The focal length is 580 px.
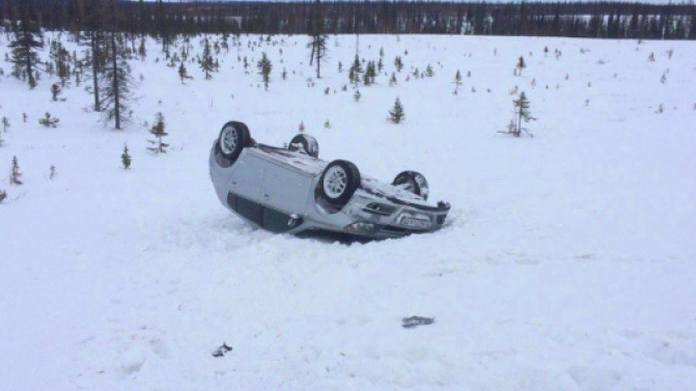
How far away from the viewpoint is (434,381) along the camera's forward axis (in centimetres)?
412

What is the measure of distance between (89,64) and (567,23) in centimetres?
4585

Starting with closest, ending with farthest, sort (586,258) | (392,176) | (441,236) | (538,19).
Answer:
1. (586,258)
2. (441,236)
3. (392,176)
4. (538,19)

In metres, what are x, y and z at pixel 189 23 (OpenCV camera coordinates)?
(-12.87, -14.02, 48.19)

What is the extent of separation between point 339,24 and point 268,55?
35.3 m

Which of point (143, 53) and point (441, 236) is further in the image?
point (143, 53)

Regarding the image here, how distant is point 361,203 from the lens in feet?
24.8

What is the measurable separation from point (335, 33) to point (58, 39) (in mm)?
17240

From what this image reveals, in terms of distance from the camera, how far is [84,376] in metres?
4.78

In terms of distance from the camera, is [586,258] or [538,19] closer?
[586,258]

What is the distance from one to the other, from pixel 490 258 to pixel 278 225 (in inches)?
121

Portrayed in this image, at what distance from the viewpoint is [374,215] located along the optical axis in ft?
25.1

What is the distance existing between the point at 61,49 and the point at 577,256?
27.2 metres

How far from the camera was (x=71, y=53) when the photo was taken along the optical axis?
1185 inches

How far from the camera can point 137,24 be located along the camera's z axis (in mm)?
41766

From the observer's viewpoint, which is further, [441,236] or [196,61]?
[196,61]

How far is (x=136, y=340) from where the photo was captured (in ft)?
17.5

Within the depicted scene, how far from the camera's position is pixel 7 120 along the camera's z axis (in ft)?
61.4

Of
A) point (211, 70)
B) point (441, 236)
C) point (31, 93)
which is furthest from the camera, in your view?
point (211, 70)

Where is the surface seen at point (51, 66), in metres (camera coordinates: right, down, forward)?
(-12.49, -5.42, 25.28)

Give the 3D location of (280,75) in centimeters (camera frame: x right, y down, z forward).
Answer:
(-302, -544, 2649)

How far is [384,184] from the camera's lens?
28.0 feet

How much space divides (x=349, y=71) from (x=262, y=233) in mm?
19889
